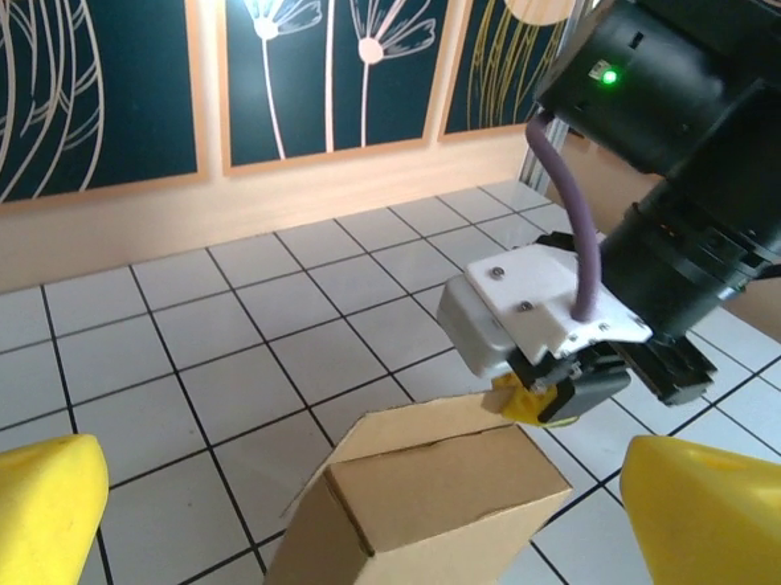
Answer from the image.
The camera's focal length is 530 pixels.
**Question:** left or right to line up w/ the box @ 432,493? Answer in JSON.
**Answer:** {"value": "right"}

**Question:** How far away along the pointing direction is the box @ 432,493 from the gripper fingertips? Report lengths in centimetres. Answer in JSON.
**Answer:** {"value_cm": 11.8}

